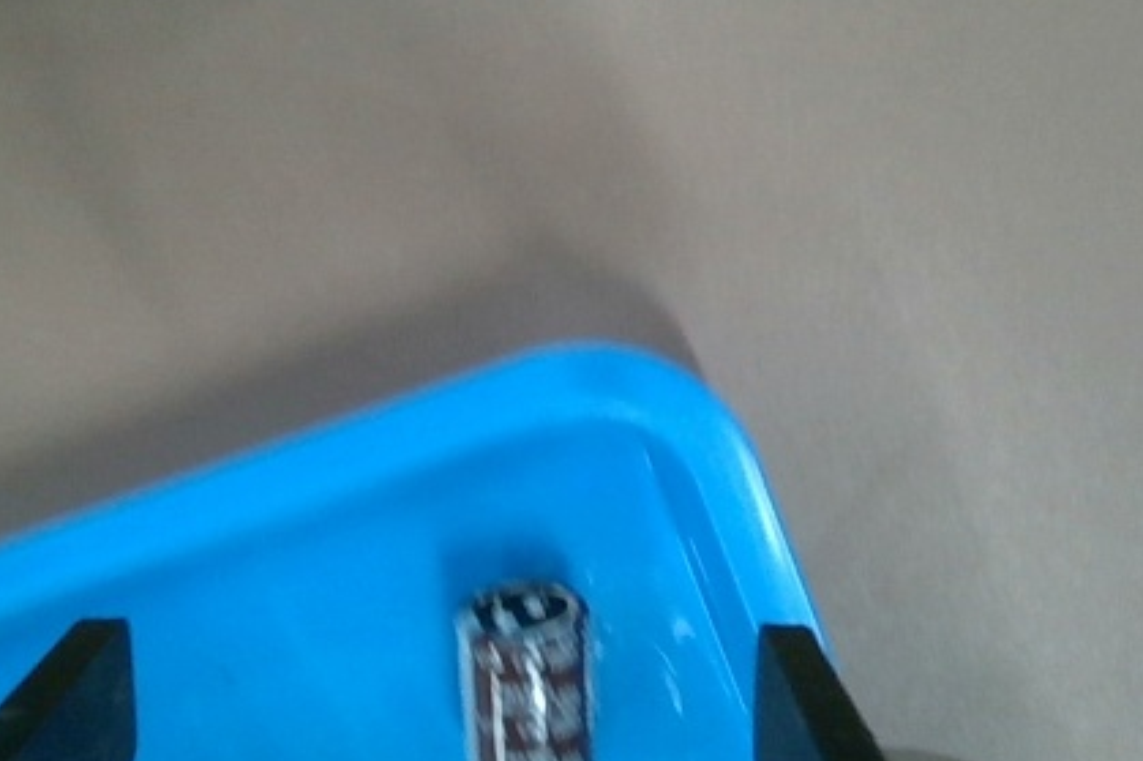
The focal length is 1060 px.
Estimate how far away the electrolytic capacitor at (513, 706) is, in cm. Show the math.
True size ≈ 2.8 cm
Edge pixels: (465, 709), (590, 703)
Apparent size = √((590 − 465)² + (709 − 703)²) = 125 px
Depth = focal length × true size / apparent size = 1060 × 2.8 / 125 = 23.7 cm
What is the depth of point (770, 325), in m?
0.240
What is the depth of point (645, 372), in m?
0.211
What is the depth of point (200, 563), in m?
0.263
